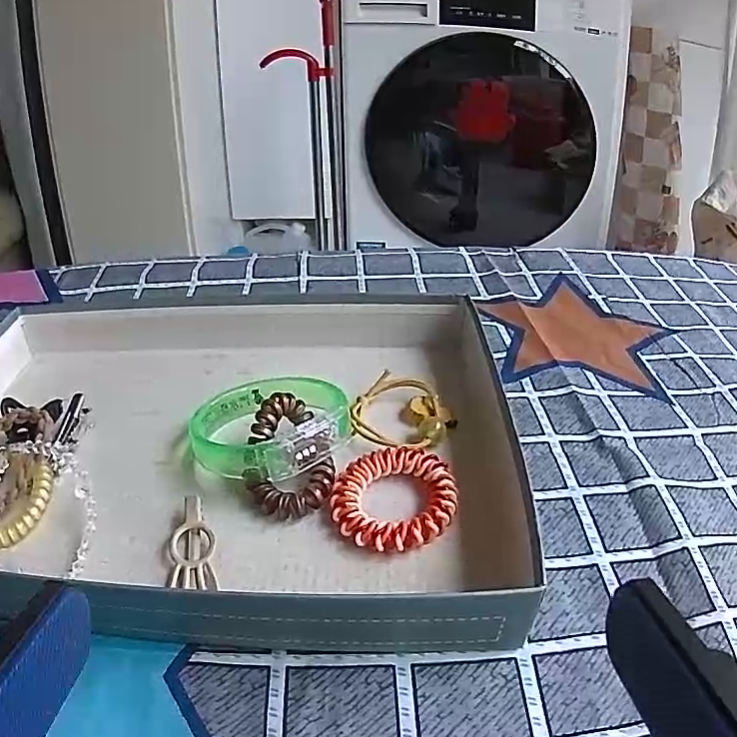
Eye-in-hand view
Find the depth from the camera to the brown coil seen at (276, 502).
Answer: I'd say 0.255 m.
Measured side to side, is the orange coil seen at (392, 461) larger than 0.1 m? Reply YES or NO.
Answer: NO.
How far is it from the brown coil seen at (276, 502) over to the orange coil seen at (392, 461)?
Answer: It comes to 0.055 m.
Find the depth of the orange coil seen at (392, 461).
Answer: 0.270 m.
